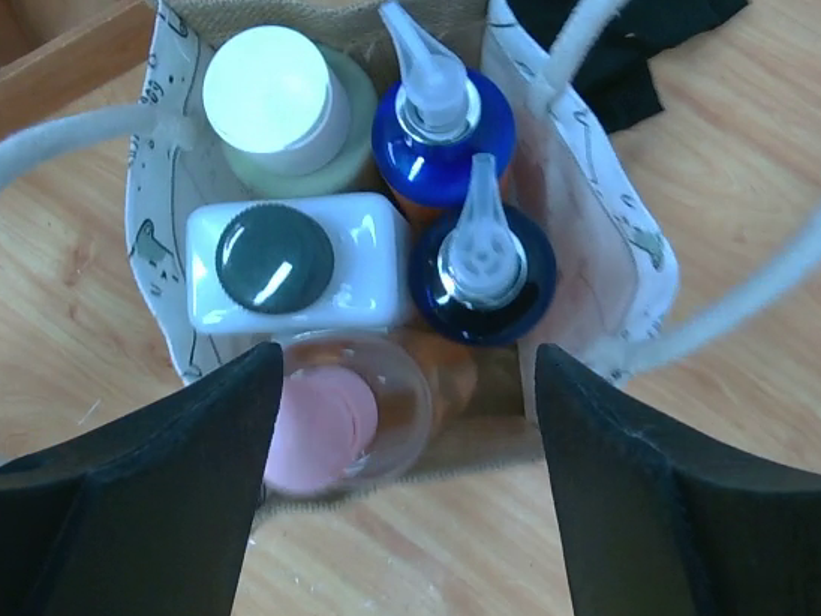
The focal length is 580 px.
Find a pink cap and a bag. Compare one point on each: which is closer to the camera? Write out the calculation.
Pink cap: pixel (327, 418), depth ≈ 15.5 cm
Bag: pixel (617, 261), depth ≈ 22.8 cm
Comparison: 15.5 < 22.8
Closer: pink cap
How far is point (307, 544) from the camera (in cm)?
35.5
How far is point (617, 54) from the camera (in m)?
0.32
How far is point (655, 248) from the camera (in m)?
0.21
